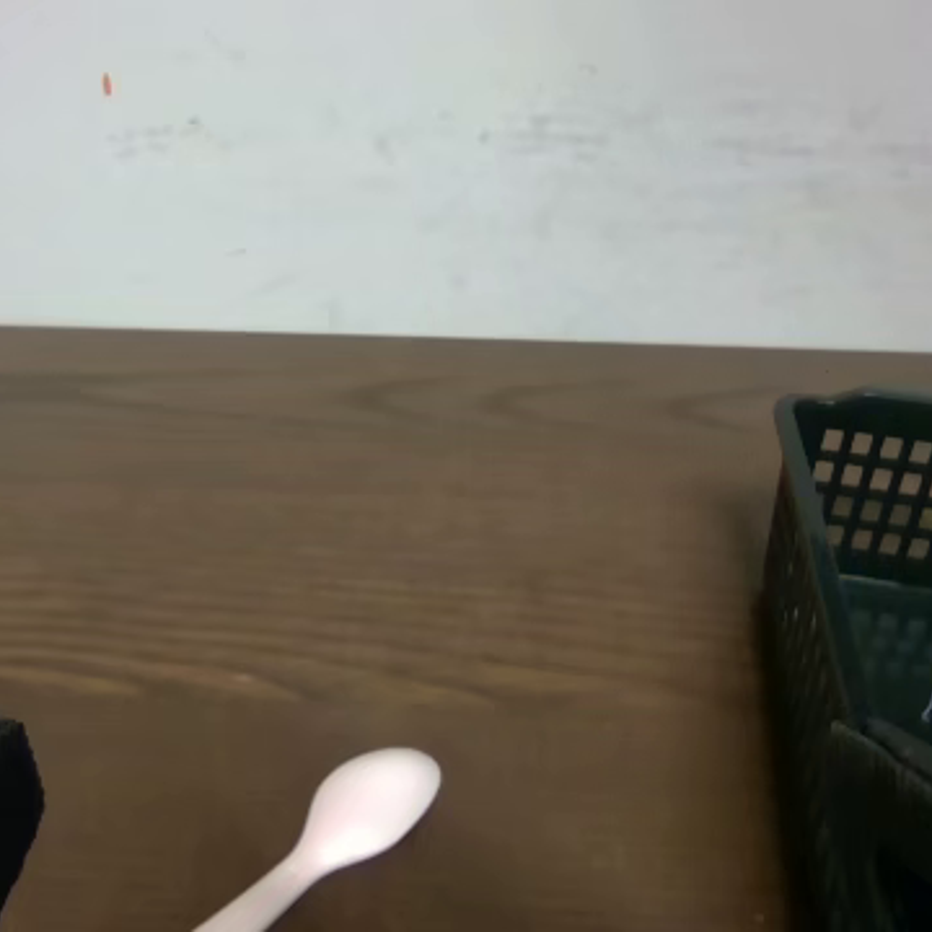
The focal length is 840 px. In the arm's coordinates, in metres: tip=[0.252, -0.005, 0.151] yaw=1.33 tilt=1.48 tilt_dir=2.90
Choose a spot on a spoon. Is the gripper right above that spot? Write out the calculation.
Spoon: at (337, 834)
Going straight down, the gripper lands: below the picture
Gap right in the picture ≈ -0.018 m
Gap up in the picture ≈ 0.100 m
Picture right, in the arm's axes = (cos(yaw), sin(yaw)) = (cos(1.33), sin(1.33)) = (0.238, 0.971)
Picture up, in the arm's axes = (-sin(yaw), cos(yaw)) = (-0.971, 0.238)
Move = gap right * picture right + gap up * picture up = -0.018 * (0.238, 0.971) + 0.100 * (-0.971, 0.238) = (-0.101, 0.006) m
Goal = tip + move = (0.252, -0.005) + (-0.101, 0.006) = (0.151, 0.001) m
Length of the move = sqrt((-0.101)^2 + 0.006^2) = 0.101 m
Lined up (within 0.02 m)? 0.101 >= 0.02, so no
